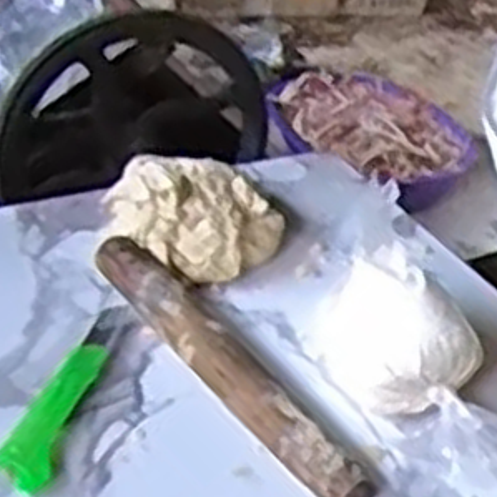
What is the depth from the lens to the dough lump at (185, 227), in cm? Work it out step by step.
Opposite edges: (109, 221), (286, 221)
Real size parallel to the image plane: about 14.1 cm
Size in pixels = 286 - 109 = 177 px
Focal length: about 1230 px
Depth = focal length * real size / size in pixels = 1230 * 14.1 / 177 = 98.0 cm
